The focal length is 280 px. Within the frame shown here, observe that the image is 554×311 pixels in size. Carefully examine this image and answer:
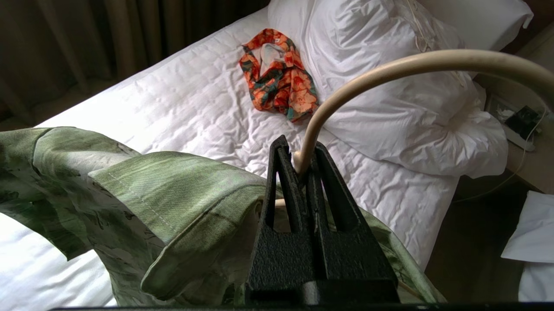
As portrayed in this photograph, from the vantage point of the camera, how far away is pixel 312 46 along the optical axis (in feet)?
3.49

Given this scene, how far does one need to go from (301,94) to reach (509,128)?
120.4cm

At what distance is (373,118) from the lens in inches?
37.97

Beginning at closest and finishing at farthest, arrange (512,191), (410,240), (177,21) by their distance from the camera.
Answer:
(410,240) < (512,191) < (177,21)

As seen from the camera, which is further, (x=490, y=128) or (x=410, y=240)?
(x=490, y=128)

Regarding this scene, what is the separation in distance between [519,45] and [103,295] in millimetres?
1780

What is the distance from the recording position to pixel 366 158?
1.05 m

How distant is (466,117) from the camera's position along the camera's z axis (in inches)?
43.86

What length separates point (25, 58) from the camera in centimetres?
147.4

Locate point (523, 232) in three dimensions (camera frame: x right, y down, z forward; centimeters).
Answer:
(106.6, 33.1, 120.2)

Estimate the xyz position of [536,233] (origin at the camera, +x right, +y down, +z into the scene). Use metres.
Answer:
(1.073, 0.320, 1.147)

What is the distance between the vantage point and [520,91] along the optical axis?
148.9cm

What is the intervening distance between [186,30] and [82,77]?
716 mm

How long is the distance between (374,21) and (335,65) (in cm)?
18.4

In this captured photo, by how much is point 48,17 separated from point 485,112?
7.002 feet

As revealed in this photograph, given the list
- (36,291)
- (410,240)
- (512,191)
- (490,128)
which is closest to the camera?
(36,291)

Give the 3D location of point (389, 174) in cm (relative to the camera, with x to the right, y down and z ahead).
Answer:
(41.0, 6.8, 102.7)

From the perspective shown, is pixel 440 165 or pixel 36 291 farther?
pixel 440 165

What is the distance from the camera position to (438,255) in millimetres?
1639

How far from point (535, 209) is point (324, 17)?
4.125 ft

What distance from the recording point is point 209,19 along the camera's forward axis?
1913mm

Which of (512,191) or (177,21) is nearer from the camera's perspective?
(512,191)

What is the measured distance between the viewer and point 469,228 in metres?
1.80
